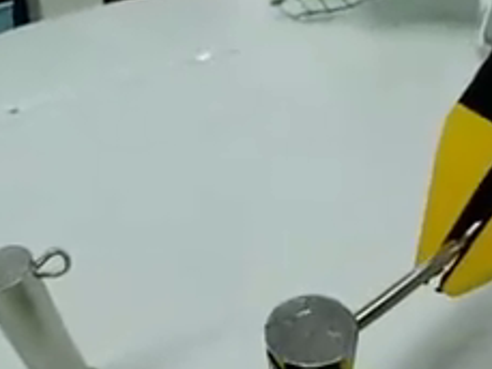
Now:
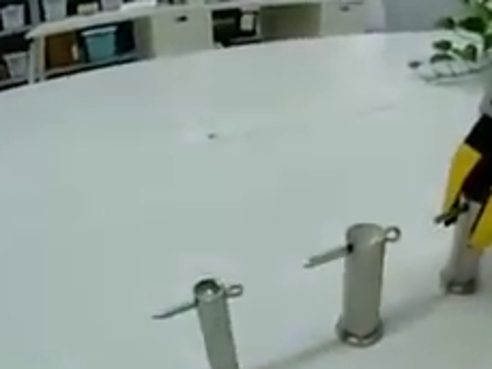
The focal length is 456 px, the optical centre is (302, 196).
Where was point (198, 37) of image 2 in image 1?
[87, 0]
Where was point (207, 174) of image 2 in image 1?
out of view
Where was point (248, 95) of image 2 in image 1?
[79, 57]
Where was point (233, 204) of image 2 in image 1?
out of view
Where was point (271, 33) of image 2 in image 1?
out of view
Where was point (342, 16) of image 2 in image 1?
out of view
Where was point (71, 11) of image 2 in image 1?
out of view
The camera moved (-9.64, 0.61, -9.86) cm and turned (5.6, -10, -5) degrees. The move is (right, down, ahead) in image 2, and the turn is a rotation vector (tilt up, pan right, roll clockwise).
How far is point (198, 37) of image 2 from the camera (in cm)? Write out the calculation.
Match in image 1: (87, 0)
Lens distortion: too large to triangulate
Depth ≈ 277.9 cm
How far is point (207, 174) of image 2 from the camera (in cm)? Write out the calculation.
Match in image 1: out of view, so can't triangulate
Depth ≈ 42.7 cm
